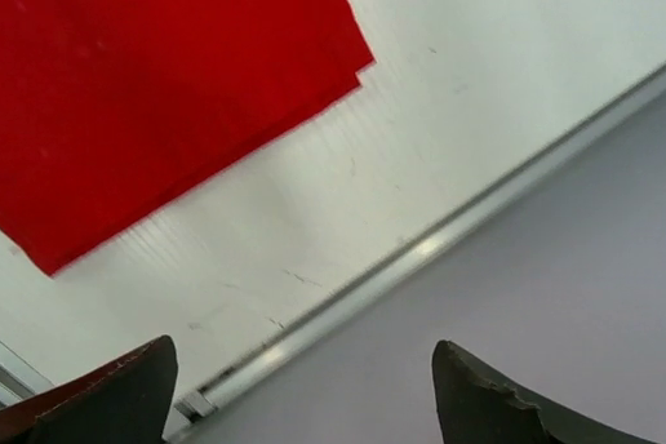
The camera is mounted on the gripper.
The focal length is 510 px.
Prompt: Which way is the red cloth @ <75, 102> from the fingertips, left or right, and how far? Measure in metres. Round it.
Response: Left: 0.10 m.

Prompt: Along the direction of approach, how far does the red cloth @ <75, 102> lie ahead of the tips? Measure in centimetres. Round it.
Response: 12 cm.

